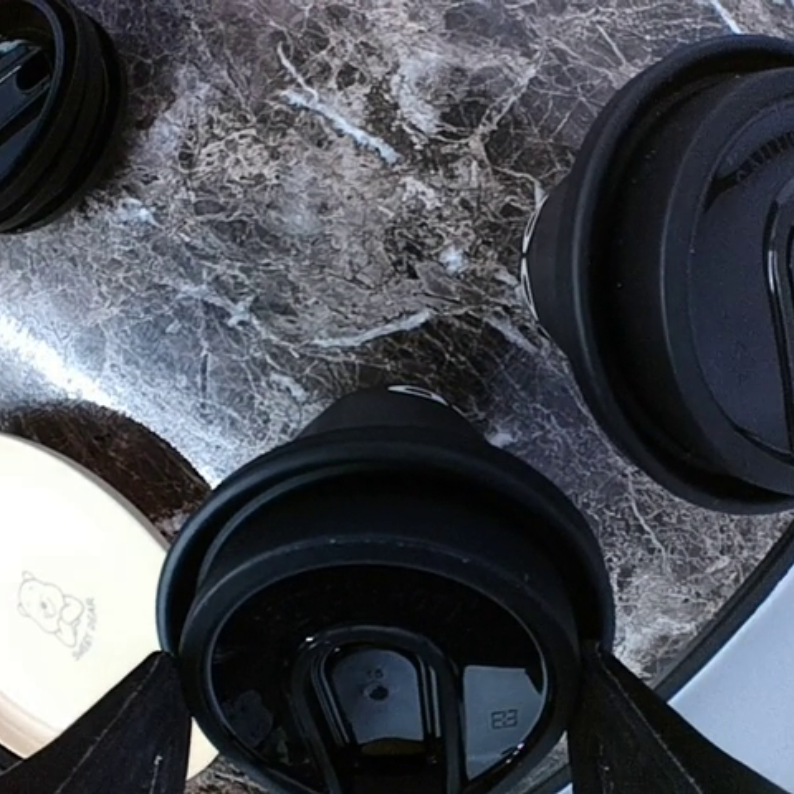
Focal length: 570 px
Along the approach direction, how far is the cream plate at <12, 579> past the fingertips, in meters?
0.102
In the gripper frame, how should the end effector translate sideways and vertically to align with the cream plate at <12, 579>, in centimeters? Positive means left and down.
17.5, 8.8
